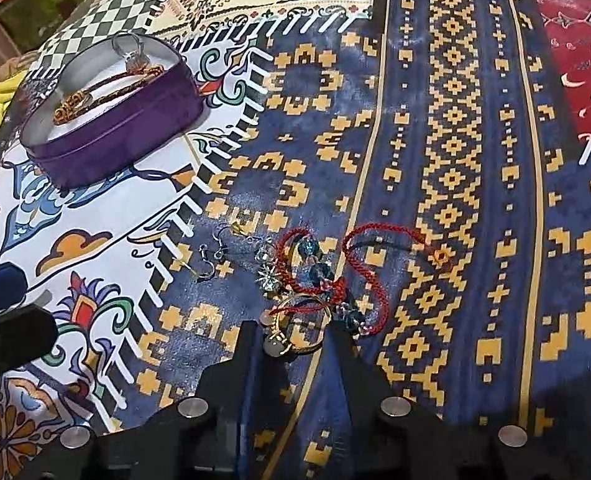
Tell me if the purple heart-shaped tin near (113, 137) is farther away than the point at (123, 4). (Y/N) N
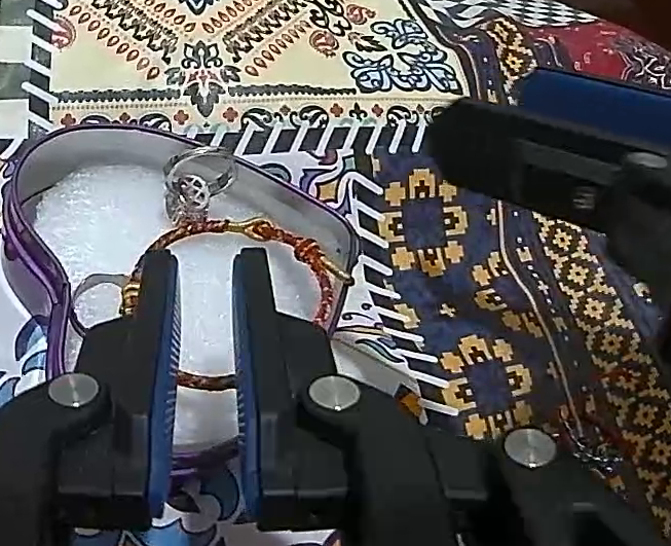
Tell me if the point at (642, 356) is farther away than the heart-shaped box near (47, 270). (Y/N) Y
